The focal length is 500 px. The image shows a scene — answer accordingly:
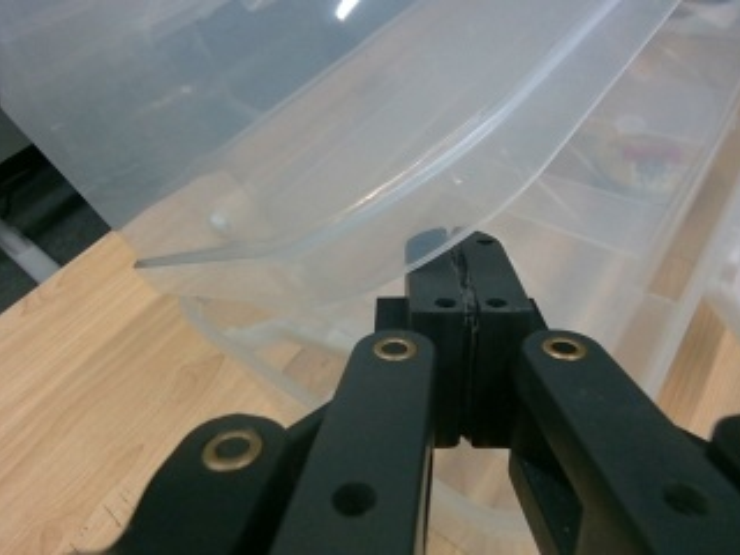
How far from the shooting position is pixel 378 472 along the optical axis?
5.4 cm

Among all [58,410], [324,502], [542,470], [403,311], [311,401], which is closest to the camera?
[324,502]

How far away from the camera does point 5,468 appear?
0.30 metres

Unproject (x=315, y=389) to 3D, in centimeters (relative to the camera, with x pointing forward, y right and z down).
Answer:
(29.1, -3.1, 6.4)

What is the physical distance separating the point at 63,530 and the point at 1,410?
106 millimetres

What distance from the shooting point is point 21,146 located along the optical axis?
1451mm

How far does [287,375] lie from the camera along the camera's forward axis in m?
0.30

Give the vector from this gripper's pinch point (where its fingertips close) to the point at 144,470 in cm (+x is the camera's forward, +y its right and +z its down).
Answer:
(17.1, -14.1, 10.3)

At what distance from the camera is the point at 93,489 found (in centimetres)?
28.2

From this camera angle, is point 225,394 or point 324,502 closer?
point 324,502

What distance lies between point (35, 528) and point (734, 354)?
0.38 meters

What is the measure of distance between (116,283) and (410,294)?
354 millimetres

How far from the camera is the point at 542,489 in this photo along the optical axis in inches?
2.89

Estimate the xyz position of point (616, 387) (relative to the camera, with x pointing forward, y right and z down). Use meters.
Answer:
(0.065, 0.033, 0.015)

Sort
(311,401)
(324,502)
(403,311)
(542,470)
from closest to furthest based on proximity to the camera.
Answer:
(324,502) → (542,470) → (403,311) → (311,401)

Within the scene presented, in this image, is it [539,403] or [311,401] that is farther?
[311,401]

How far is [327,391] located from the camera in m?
0.29

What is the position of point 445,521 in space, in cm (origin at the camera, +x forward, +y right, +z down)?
(23.1, 3.5, 11.4)

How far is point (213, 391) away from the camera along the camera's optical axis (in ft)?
1.00

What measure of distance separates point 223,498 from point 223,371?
0.27m

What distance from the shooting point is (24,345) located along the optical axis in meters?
0.36

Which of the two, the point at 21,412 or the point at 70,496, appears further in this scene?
the point at 21,412

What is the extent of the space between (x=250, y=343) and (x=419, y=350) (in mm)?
259

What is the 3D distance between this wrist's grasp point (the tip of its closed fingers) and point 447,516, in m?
0.16

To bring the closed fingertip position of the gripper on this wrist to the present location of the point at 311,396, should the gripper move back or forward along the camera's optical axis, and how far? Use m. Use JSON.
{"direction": "forward", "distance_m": 0.171}

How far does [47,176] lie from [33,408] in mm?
1773
